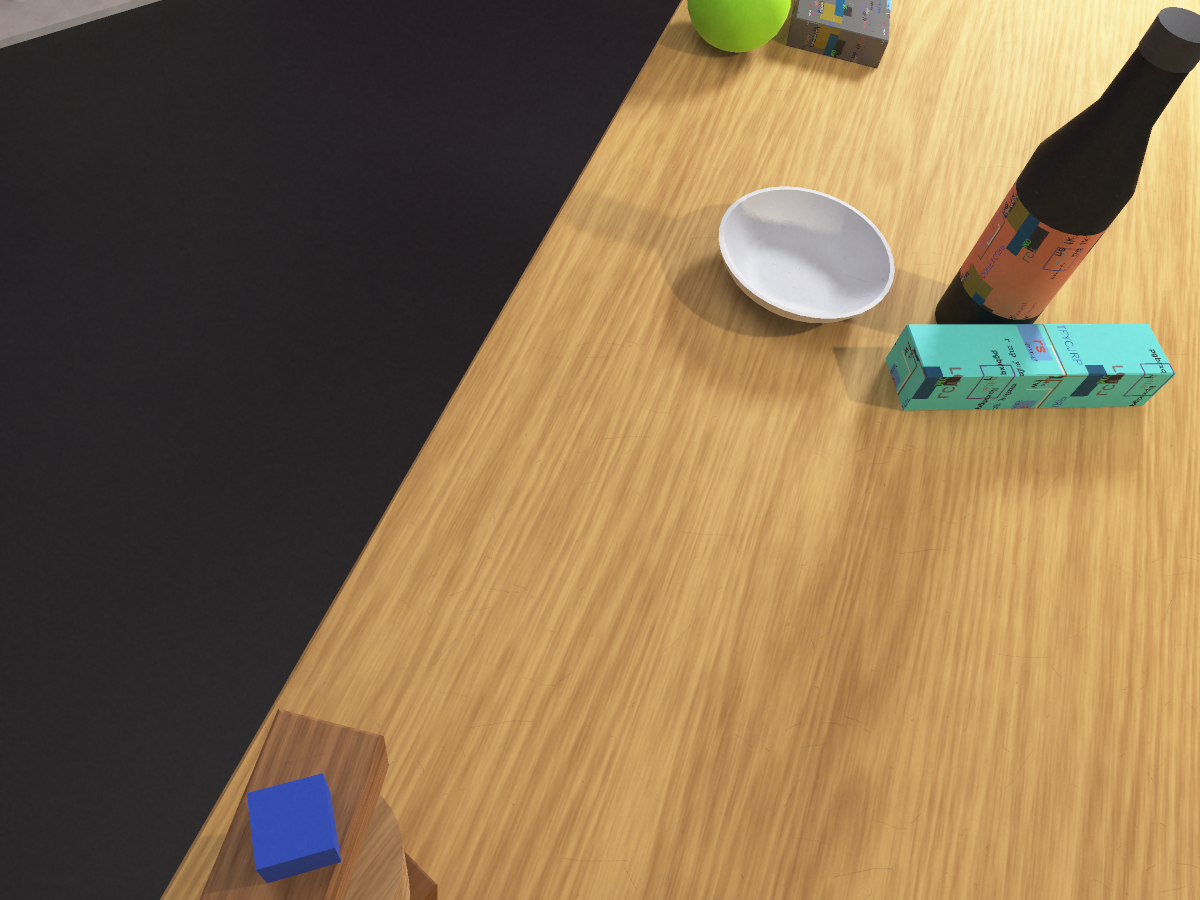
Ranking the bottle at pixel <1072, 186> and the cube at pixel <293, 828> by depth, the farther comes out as the bottle.
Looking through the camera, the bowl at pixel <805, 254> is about 68.6 centimetres away.
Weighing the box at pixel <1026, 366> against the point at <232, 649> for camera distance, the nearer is the box at pixel <1026, 366>.
